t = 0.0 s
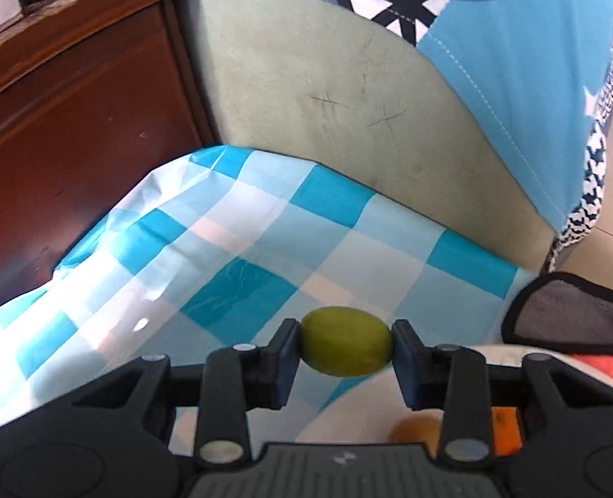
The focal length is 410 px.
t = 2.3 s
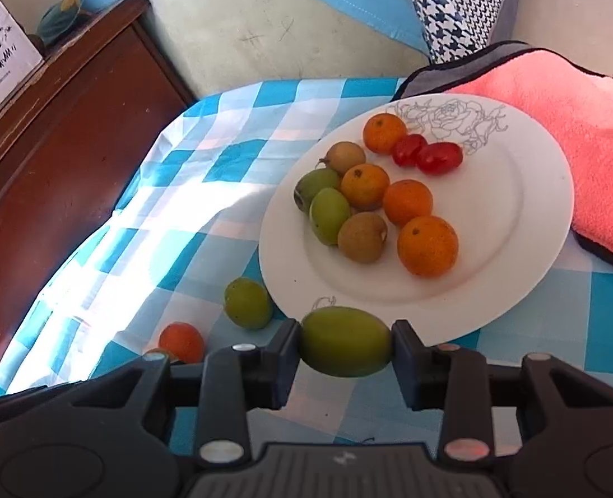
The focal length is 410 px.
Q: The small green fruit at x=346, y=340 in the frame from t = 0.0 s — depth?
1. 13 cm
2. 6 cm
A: 1
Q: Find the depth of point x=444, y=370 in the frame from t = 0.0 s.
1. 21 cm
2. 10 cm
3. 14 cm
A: 2
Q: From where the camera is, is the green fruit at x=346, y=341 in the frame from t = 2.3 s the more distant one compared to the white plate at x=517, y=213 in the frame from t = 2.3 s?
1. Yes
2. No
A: 2
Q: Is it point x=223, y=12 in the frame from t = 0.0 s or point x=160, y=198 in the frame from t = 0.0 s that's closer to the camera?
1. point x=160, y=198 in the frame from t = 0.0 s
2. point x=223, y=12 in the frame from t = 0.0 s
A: 2
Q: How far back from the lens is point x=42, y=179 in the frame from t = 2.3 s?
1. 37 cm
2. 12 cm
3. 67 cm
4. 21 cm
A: 1
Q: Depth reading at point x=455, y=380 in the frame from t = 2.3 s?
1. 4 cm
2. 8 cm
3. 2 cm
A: 2
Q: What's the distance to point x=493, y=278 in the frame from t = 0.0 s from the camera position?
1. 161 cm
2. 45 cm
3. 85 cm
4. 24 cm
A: 4
